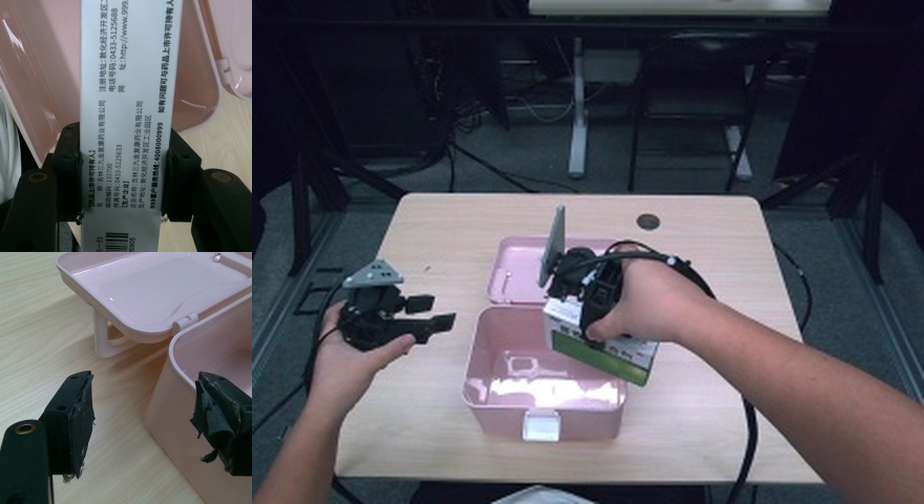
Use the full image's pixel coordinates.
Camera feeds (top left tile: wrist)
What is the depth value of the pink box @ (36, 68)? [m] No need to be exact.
0.28
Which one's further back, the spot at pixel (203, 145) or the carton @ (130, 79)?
spot at pixel (203, 145)
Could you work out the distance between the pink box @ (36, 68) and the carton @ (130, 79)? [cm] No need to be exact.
24
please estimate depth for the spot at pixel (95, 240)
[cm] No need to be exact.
9
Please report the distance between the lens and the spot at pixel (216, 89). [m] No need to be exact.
0.19
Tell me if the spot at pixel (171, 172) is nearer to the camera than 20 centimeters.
Yes
